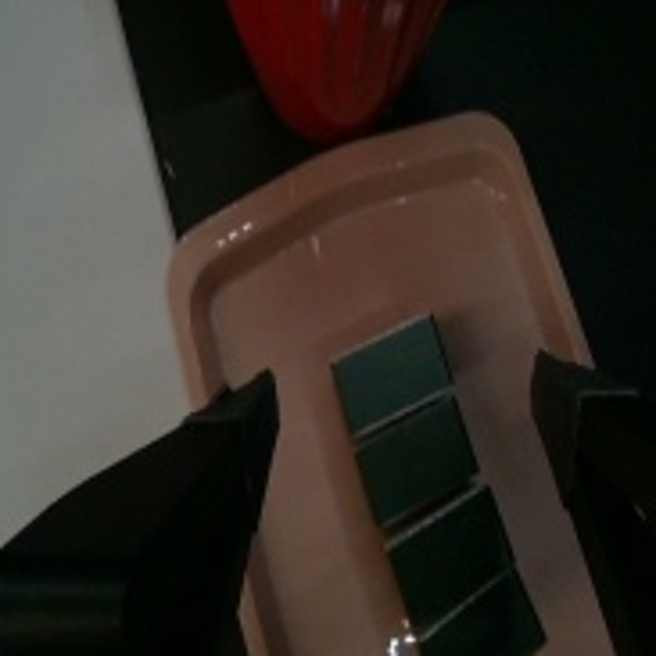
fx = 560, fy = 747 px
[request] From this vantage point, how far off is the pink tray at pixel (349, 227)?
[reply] 23.5 cm
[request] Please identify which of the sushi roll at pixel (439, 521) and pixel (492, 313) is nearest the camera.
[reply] the sushi roll at pixel (439, 521)
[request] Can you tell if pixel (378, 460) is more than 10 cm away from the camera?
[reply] yes
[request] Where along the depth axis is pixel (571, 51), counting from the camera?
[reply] 25.1 cm
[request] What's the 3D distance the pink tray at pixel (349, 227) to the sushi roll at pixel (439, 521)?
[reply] 9.6 cm
